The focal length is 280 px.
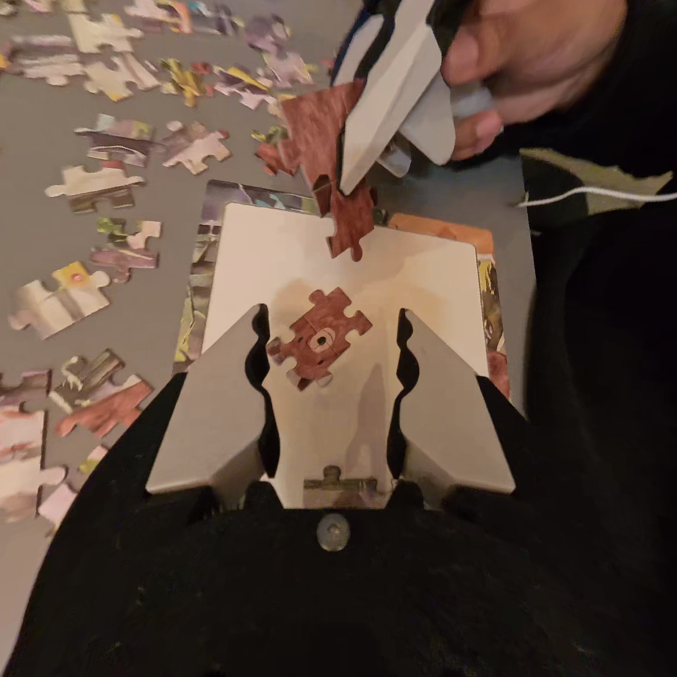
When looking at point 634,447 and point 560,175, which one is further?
point 560,175

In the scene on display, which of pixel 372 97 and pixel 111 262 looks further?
pixel 111 262

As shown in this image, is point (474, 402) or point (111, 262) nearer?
point (474, 402)

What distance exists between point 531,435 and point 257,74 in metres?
0.293

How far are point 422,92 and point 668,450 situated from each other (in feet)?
0.734

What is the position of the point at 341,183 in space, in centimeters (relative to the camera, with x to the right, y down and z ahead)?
(0.1, -6.9, 12.5)

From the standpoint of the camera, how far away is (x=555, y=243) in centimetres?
23.5

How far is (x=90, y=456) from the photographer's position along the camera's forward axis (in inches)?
5.46

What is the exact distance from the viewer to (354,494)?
0.525 feet

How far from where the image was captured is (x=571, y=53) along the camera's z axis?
150 mm

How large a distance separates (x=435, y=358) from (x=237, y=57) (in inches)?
10.89

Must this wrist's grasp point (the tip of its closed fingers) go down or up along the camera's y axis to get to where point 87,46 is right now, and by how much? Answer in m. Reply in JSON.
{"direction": "up", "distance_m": 0.184}

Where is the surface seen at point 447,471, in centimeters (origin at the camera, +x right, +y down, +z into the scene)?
(2.5, 3.0, 6.4)

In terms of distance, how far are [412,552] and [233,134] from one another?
25.2 centimetres

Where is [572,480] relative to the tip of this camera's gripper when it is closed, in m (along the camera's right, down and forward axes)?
(0.142, 0.101, 0.020)

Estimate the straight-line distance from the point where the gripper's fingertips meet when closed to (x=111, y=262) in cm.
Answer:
13.3

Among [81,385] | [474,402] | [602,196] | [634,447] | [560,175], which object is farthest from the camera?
[560,175]

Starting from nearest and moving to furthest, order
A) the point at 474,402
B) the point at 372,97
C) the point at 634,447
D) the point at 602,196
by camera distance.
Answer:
the point at 474,402
the point at 372,97
the point at 634,447
the point at 602,196

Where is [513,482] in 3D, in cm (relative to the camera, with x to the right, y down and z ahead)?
(3.8, 3.2, 6.2)

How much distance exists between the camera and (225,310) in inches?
6.71

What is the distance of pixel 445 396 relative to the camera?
3.29 inches

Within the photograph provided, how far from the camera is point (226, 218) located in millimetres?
185

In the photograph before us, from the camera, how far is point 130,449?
68mm

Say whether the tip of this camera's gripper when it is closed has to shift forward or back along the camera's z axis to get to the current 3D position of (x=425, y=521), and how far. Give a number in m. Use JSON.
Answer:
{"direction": "back", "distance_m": 0.101}

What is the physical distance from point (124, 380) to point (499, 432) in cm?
17.3

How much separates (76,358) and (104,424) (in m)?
0.038

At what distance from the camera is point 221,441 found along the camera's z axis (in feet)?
0.230
